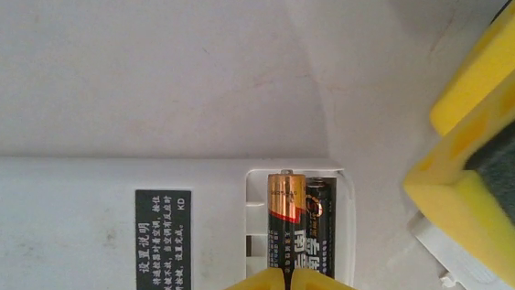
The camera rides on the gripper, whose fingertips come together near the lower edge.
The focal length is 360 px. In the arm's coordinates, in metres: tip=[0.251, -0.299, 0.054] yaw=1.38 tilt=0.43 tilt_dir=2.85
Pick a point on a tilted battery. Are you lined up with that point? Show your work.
Tilted battery: pixel (284, 210)
Going straight down, the gripper lands at: (284, 249)
Error right in the image ≈ -0.001 m
Error up in the image ≈ 0.019 m
Image right, in the arm's axes = (cos(yaw), sin(yaw)) = (cos(1.38), sin(1.38)) = (0.190, 0.982)
Image up, in the arm's axes = (-sin(yaw), cos(yaw)) = (-0.982, 0.190)
Move = error right × image right + error up × image up = -0.001 × (0.190, 0.982) + 0.019 × (-0.982, 0.190) = (-0.019, 0.003) m
New position = tip + move = (0.251, -0.299) + (-0.019, 0.003) = (0.232, -0.296) m
Length of the move = √((-0.019)² + 0.003²) = 0.019 m
Lined up (within 0.02 m)? 0.019 < 0.02, so yes
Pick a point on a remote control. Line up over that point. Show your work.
Remote control: pixel (82, 248)
Going straight down, the gripper lands at: (284, 249)
Error right in the image ≈ -0.063 m
Error up in the image ≈ 0.007 m
Image right, in the arm's axes = (cos(yaw), sin(yaw)) = (cos(1.38), sin(1.38)) = (0.190, 0.982)
Image up, in the arm's axes = (-sin(yaw), cos(yaw)) = (-0.982, 0.190)
Move = error right × image right + error up × image up = -0.063 × (0.190, 0.982) + 0.007 × (-0.982, 0.190) = (-0.019, -0.061) m
New position = tip + move = (0.251, -0.299) + (-0.019, -0.061) = (0.232, -0.360) m
Length of the move = √((-0.019)² + (-0.061)²) = 0.064 m
Lined up before moving (within 0.02 m)? 0.064 ≥ 0.02, so no
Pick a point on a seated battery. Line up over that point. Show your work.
Seated battery: pixel (320, 229)
Going straight down, the gripper lands at: (284, 249)
Error right in the image ≈ 0.011 m
Error up in the image ≈ 0.011 m
Image right, in the arm's axes = (cos(yaw), sin(yaw)) = (cos(1.38), sin(1.38)) = (0.190, 0.982)
Image up, in the arm's axes = (-sin(yaw), cos(yaw)) = (-0.982, 0.190)
Move = error right × image right + error up × image up = 0.011 × (0.190, 0.982) + 0.011 × (-0.982, 0.190) = (-0.009, 0.013) m
New position = tip + move = (0.251, -0.299) + (-0.009, 0.013) = (0.242, -0.286) m
Length of the move = √((-0.009)² + 0.013²) = 0.016 m
Lined up before moving (within 0.02 m)? 0.016 < 0.02, so yes
